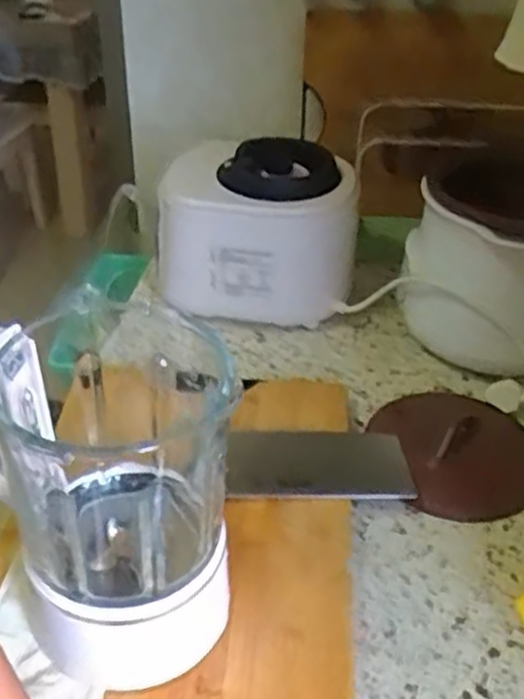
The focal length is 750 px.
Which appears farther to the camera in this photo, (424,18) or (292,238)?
(424,18)

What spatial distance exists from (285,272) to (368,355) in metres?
0.135

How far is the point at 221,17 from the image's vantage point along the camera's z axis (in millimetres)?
988

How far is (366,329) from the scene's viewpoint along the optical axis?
0.926m

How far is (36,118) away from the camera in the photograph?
2.470m

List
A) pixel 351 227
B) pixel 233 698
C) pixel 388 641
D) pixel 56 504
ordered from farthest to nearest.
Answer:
pixel 351 227 → pixel 388 641 → pixel 233 698 → pixel 56 504

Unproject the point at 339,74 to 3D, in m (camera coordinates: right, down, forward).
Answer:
(0.103, -0.366, 0.989)

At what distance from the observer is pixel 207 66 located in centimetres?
103.8

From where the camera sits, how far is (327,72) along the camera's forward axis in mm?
994

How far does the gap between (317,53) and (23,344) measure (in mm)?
674

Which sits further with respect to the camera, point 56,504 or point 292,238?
point 292,238

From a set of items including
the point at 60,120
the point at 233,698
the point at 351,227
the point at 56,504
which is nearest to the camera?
the point at 56,504

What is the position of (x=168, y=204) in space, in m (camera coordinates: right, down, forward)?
(-0.105, -0.164, 0.841)

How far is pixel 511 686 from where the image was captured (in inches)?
22.15

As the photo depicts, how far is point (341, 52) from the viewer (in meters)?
0.971

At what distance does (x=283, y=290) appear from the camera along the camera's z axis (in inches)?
34.07

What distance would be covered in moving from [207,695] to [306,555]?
5.48 inches

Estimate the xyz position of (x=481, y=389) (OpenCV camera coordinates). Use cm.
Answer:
(23.4, 4.2, 81.1)

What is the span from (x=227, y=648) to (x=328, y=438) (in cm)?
23.0

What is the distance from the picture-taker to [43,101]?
2428 mm

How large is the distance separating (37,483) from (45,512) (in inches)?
0.78

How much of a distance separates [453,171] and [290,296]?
0.290m

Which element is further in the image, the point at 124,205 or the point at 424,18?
the point at 124,205
